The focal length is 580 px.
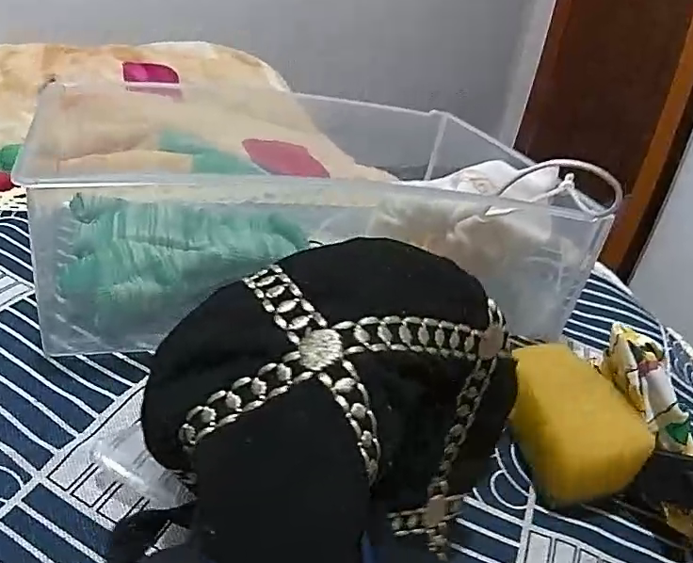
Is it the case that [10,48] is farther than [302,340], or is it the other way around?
[10,48]

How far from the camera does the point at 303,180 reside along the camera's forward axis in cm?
19.7

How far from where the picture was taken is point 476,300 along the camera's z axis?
13.2 centimetres

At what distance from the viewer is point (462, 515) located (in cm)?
18.2

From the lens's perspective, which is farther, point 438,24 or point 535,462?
point 438,24

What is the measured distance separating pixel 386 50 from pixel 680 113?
1.045 metres

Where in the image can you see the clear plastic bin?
(294, 238)

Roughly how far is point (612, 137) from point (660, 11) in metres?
0.531

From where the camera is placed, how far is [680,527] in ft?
0.591

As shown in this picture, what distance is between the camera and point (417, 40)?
1939 millimetres

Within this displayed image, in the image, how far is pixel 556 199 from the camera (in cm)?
27.0

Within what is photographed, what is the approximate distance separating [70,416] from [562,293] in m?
0.233

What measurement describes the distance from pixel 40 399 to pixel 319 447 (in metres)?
0.126

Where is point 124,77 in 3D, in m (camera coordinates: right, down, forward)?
(-0.293, -0.286, 0.716)

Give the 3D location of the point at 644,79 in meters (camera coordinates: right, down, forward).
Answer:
(1.075, -0.752, 1.807)

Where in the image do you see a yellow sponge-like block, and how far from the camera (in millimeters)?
(581, 434), 187 millimeters

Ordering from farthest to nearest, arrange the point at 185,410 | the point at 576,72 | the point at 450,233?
the point at 576,72 → the point at 450,233 → the point at 185,410

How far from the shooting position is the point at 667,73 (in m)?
1.727

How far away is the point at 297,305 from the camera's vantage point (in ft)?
0.385
